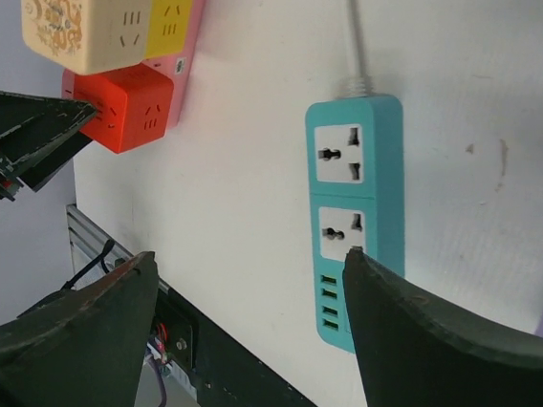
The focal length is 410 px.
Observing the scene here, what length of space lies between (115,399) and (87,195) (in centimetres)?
58.3

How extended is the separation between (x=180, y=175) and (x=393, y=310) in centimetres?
35.2

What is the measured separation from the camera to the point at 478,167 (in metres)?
0.218

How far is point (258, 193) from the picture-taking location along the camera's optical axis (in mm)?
343

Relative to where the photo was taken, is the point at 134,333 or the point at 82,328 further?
the point at 134,333

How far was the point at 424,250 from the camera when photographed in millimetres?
247

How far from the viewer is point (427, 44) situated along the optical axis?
226mm

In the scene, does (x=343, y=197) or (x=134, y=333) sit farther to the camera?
(x=343, y=197)

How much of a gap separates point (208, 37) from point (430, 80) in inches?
7.92

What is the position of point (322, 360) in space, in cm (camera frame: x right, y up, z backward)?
(4.1, -12.3, -32.5)

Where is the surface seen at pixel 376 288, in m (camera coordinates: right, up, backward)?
(0.028, -0.022, -0.111)

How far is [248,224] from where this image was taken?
1.181ft

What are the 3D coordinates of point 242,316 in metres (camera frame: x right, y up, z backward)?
(-0.027, -0.107, -0.392)

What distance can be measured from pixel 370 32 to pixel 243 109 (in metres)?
0.123

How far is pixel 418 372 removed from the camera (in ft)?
0.275

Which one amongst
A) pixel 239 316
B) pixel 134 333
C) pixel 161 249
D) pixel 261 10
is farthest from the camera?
pixel 161 249

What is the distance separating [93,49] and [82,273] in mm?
348

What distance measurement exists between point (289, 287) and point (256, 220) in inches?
2.43

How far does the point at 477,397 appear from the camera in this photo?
63 millimetres

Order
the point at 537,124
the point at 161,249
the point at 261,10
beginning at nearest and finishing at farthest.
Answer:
the point at 537,124
the point at 261,10
the point at 161,249

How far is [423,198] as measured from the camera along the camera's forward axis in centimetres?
24.1

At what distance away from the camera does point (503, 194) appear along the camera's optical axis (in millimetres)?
212

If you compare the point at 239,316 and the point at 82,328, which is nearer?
the point at 82,328
